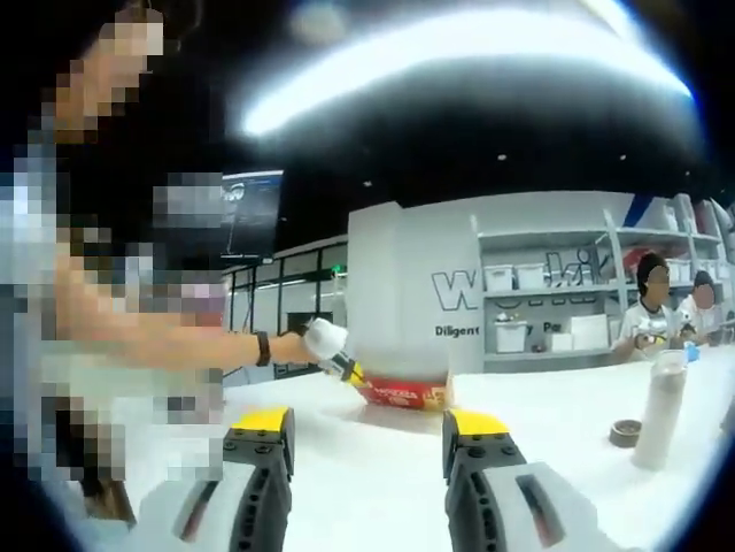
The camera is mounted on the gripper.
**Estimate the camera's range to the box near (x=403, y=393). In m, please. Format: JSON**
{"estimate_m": 0.557}

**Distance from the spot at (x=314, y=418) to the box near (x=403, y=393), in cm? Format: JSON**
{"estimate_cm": 22.7}

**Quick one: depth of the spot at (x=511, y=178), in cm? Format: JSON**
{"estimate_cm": 223.0}

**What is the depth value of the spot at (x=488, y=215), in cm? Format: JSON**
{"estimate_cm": 260.9}

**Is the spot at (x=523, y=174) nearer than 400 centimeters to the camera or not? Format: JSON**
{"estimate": true}

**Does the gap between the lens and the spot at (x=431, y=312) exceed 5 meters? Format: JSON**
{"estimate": false}

